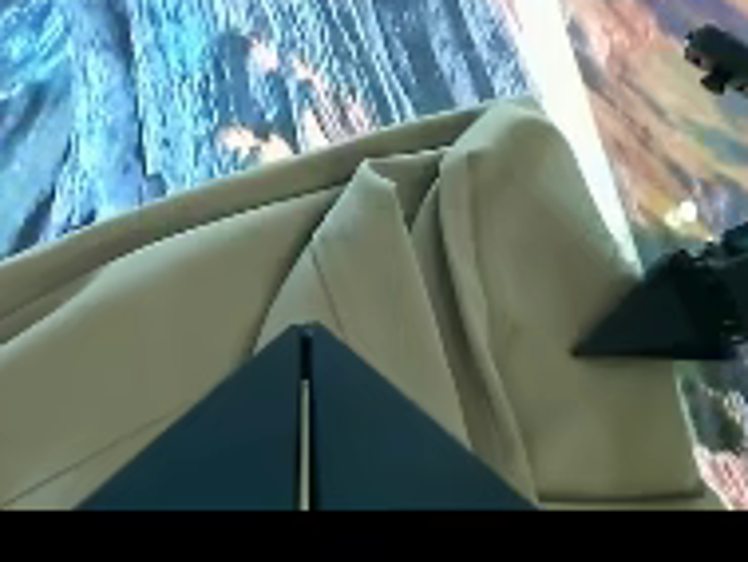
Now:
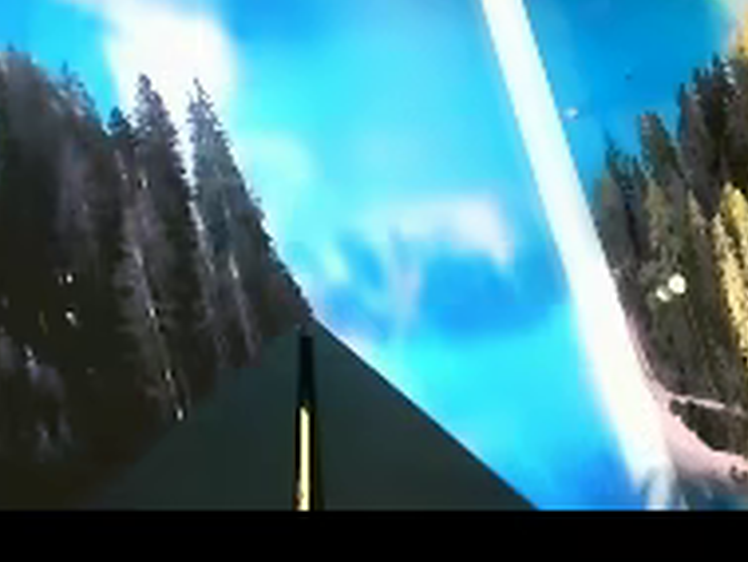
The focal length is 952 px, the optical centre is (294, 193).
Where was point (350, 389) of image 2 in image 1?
on the gripper
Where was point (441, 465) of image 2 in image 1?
on the gripper
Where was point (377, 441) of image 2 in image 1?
on the gripper
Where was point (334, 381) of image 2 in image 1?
on the gripper
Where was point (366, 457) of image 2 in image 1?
on the gripper
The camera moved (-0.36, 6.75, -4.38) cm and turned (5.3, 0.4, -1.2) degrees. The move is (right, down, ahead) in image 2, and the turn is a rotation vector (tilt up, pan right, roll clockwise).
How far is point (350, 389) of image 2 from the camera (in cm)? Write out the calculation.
In image 1: it moves with the camera, so can't triangulate
Depth by eye ≈ 13.4 cm
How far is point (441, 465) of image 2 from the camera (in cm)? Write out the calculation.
In image 1: it moves with the camera, so can't triangulate
Depth by eye ≈ 11.2 cm
